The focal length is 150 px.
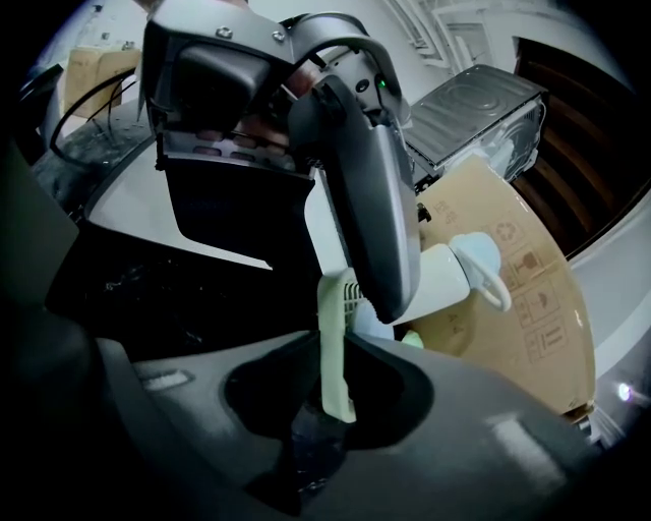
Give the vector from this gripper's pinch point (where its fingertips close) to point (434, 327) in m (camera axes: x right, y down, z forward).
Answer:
(0.206, 0.079, 0.130)

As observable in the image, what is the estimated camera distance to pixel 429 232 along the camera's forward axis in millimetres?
277

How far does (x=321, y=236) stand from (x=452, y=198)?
271mm

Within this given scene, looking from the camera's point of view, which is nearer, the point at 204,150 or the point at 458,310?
the point at 204,150

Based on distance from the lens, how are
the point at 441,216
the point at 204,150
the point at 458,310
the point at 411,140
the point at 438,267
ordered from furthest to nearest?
the point at 411,140 → the point at 441,216 → the point at 458,310 → the point at 438,267 → the point at 204,150

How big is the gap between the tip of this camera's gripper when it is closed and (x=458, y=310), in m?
0.26

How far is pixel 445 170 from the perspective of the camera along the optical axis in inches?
20.79

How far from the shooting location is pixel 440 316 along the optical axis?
0.23 meters

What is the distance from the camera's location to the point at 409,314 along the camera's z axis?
20.2 centimetres

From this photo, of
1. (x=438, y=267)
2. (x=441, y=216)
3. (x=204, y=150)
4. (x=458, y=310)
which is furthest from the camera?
(x=441, y=216)

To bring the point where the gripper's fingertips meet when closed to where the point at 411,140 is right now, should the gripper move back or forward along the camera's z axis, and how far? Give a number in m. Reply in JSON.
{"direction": "forward", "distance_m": 0.512}

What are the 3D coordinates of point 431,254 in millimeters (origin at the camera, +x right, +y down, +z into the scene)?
(144, -2, 190)

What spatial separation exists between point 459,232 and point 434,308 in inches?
6.16

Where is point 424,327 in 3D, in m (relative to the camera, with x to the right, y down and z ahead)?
(0.186, 0.136, 0.251)

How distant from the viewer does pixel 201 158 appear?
0.235ft

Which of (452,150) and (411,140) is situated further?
(411,140)

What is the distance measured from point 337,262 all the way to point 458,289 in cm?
17.8

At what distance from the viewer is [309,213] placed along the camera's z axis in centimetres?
26.4

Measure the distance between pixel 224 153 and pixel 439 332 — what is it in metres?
0.38

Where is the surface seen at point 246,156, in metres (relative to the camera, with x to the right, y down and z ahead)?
(-0.058, -0.072, 0.091)

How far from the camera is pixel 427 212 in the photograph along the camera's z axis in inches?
9.40

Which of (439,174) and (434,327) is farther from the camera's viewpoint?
(439,174)

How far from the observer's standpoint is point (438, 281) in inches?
6.60

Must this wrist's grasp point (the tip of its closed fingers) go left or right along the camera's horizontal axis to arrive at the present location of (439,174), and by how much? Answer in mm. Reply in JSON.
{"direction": "right", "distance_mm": 504}

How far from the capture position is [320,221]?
0.28 meters

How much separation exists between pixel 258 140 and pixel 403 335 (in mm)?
325
